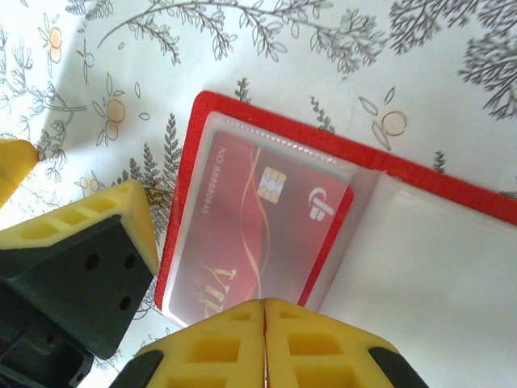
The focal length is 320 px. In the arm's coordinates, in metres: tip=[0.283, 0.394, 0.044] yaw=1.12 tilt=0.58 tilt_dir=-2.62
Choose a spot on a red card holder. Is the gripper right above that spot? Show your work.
Red card holder: at (242, 121)
Where the gripper would land: (300, 279)
Error right in the image ≈ -0.023 m
Error up in the image ≈ 0.059 m
Image right, in the arm's axes = (cos(yaw), sin(yaw)) = (cos(1.12), sin(1.12)) = (0.436, 0.900)
Image up, in the arm's axes = (-sin(yaw), cos(yaw)) = (-0.900, 0.436)
Move = error right × image right + error up × image up = -0.023 × (0.436, 0.900) + 0.059 × (-0.900, 0.436) = (-0.063, 0.005) m
Target = tip + move = (0.283, 0.394) + (-0.063, 0.005) = (0.220, 0.399) m
Distance to move = √((-0.063)² + 0.005²) = 0.063 m
Lined up (within 0.02 m)? 0.063 ≥ 0.02, so no
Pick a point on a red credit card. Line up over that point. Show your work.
Red credit card: at (242, 218)
Where the gripper would land: (300, 279)
Error right in the image ≈ -0.024 m
Error up in the image ≈ 0.022 m
Image right, in the arm's axes = (cos(yaw), sin(yaw)) = (cos(1.12), sin(1.12)) = (0.436, 0.900)
Image up, in the arm's axes = (-sin(yaw), cos(yaw)) = (-0.900, 0.436)
Move = error right × image right + error up × image up = -0.024 × (0.436, 0.900) + 0.022 × (-0.900, 0.436) = (-0.030, -0.012) m
Target = tip + move = (0.283, 0.394) + (-0.030, -0.012) = (0.253, 0.382) m
Distance to move = √((-0.030)² + (-0.012)²) = 0.032 m
Already lined up (within 0.02 m)? 0.032 ≥ 0.02, so no
